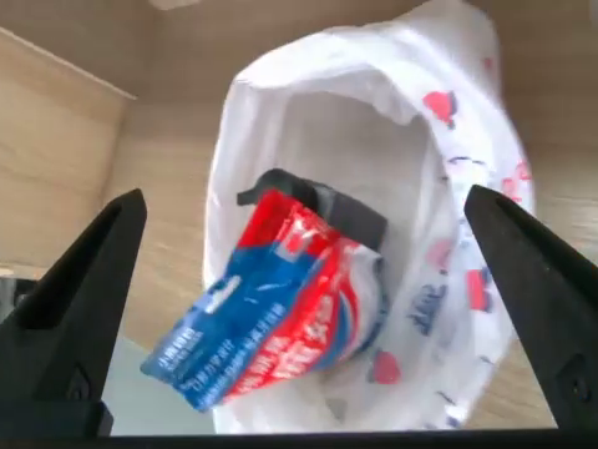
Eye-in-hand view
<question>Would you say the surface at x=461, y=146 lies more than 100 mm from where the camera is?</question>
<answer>yep</answer>
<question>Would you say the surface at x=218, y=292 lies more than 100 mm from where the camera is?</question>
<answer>yep</answer>
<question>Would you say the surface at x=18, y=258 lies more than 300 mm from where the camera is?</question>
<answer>yep</answer>
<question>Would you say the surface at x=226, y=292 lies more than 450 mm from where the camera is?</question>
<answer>nope</answer>
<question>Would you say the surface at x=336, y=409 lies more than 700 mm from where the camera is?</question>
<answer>nope</answer>
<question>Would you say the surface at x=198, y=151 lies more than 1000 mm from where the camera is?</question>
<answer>nope</answer>
